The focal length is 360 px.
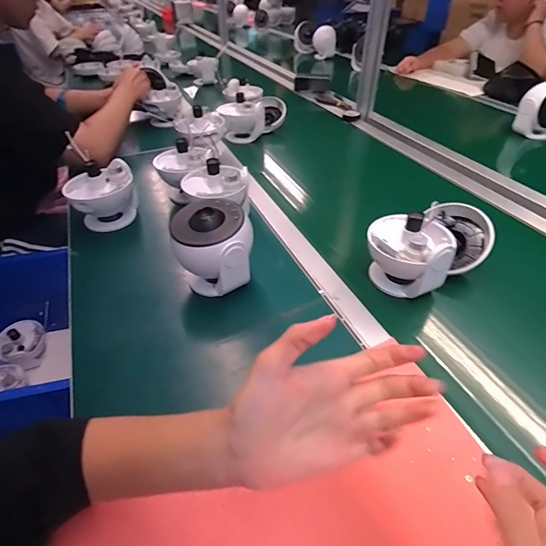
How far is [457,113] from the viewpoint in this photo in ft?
5.208

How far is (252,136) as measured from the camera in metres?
0.989

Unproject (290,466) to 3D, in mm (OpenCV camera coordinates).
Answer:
(11, 123, 231)

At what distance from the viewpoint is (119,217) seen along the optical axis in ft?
2.292

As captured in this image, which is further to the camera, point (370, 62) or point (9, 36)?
point (9, 36)

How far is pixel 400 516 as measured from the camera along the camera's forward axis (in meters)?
0.310

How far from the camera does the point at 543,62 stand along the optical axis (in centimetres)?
135.6

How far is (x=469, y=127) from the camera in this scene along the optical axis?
1.614m

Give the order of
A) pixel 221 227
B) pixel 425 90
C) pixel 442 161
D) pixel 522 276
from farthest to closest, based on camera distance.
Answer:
pixel 425 90
pixel 442 161
pixel 522 276
pixel 221 227

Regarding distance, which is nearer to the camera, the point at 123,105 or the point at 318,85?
the point at 123,105

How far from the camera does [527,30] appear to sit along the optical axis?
1361mm

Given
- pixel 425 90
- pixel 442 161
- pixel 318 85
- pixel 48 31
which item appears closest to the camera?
pixel 442 161

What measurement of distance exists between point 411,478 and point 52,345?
3.323ft

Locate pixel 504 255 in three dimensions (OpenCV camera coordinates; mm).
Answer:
(596, -45, 936)

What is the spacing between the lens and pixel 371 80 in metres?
1.044

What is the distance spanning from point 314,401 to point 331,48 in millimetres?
1903

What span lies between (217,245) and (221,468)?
0.960 ft

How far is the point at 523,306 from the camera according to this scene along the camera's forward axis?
0.902 m

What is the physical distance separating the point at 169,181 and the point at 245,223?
11.29 inches

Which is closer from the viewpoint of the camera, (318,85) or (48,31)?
(318,85)

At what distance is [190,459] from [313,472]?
0.082m

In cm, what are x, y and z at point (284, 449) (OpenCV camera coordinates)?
(0.8, 11.2, 23.1)

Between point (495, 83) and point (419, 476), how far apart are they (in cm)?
140.5
